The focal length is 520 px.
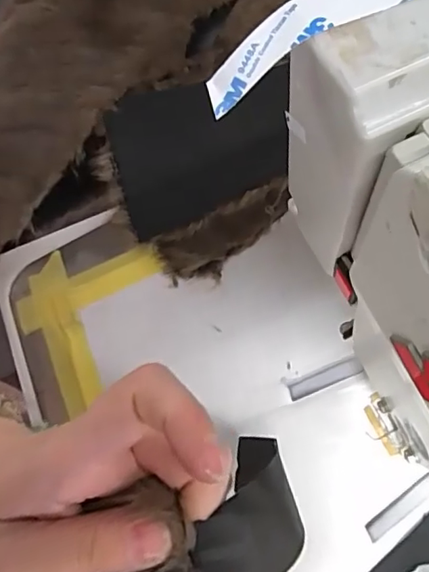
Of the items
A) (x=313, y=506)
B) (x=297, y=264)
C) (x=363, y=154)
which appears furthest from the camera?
(x=297, y=264)

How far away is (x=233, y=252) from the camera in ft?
1.204

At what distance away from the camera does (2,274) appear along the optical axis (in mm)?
398

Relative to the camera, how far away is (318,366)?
1.155ft

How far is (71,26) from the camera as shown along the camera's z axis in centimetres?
37.2

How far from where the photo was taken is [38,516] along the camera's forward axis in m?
0.207

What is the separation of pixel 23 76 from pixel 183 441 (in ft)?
0.989

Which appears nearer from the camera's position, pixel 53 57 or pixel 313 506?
pixel 313 506

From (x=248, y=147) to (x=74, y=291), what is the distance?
0.513ft

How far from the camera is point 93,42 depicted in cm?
37.4

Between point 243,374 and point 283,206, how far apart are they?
11.5cm

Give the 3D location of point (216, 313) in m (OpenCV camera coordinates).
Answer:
(0.004, 0.015, 0.370)

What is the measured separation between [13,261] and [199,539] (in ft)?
0.876

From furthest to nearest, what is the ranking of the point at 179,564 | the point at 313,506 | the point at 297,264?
the point at 297,264, the point at 313,506, the point at 179,564

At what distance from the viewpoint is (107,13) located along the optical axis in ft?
1.225

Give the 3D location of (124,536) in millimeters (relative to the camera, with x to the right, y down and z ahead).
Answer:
(-27, 79, 196)

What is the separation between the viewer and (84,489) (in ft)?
0.651

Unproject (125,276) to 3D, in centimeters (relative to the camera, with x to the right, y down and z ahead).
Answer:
(-5.9, -1.1, 38.5)

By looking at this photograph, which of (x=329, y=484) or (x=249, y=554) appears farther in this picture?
(x=329, y=484)

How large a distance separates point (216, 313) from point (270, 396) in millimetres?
65

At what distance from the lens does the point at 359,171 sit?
0.153 metres

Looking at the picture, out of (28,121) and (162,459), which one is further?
(28,121)

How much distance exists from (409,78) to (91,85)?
295 millimetres
